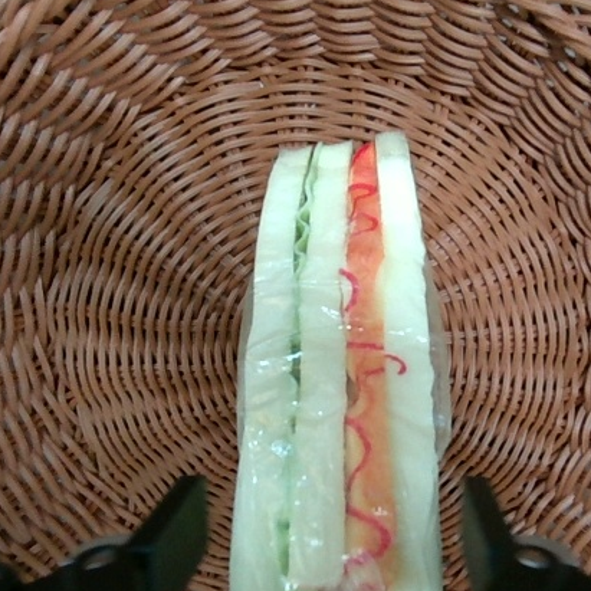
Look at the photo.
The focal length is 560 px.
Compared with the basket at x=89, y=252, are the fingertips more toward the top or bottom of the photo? Bottom
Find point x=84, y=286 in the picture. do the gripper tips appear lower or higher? Lower
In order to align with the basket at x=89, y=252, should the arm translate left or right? Left
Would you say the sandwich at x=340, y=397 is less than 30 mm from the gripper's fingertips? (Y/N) N
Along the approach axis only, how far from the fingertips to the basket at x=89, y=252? 71 mm
